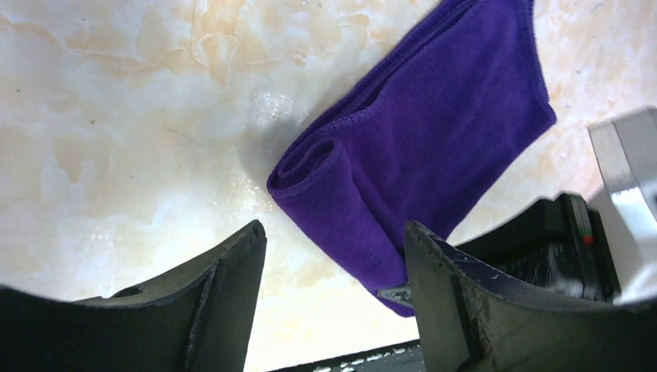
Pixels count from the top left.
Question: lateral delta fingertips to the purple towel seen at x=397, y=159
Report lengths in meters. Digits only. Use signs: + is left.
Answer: -0.044

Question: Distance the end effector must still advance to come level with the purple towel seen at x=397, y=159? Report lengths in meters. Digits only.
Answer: 0.083

